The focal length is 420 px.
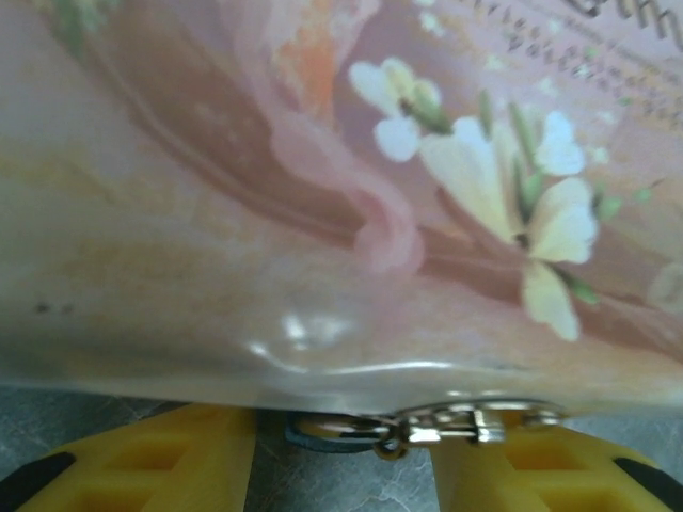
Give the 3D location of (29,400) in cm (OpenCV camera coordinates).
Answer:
(-6.7, 3.2, 9.1)

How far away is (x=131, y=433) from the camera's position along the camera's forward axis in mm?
71

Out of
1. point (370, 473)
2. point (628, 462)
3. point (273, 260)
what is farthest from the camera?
point (370, 473)

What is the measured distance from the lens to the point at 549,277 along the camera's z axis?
47mm

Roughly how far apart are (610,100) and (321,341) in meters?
0.060

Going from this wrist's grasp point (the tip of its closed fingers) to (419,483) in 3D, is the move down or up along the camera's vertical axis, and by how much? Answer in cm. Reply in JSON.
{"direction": "down", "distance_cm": 3.3}

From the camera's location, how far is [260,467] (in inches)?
4.23

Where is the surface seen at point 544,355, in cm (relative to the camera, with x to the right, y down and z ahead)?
(2.2, 1.1, 4.5)

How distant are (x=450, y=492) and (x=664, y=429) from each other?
15.8 cm

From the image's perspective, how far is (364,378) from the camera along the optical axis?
42 mm

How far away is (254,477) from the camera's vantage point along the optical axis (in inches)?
4.18

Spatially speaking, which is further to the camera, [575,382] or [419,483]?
[419,483]

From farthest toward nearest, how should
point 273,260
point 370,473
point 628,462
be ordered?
point 370,473, point 628,462, point 273,260

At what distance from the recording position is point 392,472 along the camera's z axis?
0.122 m

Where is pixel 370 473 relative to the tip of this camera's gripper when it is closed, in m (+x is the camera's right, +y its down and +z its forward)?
(0.009, 0.027, 0.026)

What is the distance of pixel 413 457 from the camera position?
0.126 metres

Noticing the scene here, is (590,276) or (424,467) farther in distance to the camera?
(424,467)

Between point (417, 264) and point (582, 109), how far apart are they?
0.131 feet

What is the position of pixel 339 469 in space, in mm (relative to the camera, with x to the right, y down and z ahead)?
(1, 59, 116)

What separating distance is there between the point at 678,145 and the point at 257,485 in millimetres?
114

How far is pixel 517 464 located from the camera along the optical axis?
0.071 m

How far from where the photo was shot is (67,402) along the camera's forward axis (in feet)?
0.308

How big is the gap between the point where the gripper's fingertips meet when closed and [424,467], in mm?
51

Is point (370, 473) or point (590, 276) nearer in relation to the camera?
point (590, 276)

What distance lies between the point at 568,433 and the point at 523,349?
40 millimetres

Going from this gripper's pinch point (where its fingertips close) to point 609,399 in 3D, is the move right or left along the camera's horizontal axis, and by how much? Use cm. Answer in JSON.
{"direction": "right", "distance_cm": 3.1}
